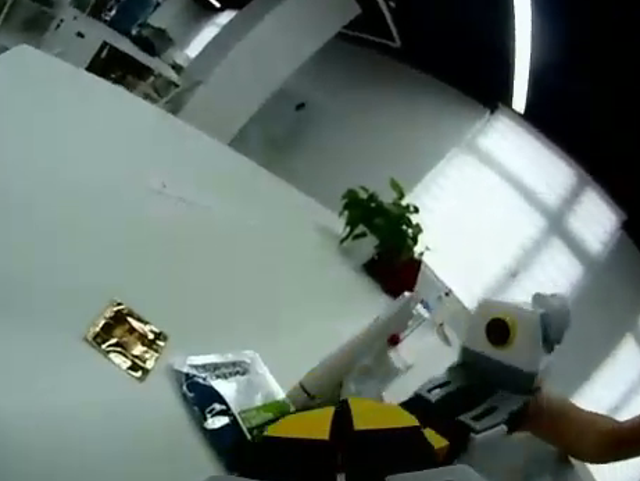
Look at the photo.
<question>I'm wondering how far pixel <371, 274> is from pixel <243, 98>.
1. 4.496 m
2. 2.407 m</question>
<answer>2</answer>
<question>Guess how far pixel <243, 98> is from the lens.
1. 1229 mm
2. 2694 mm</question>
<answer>2</answer>
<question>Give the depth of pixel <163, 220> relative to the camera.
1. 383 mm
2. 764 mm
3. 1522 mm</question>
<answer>1</answer>
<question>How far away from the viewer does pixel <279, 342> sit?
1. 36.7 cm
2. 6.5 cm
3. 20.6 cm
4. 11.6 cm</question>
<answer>1</answer>
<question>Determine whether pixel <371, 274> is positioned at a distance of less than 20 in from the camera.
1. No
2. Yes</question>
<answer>1</answer>
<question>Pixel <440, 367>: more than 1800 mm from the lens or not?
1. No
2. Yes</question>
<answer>1</answer>
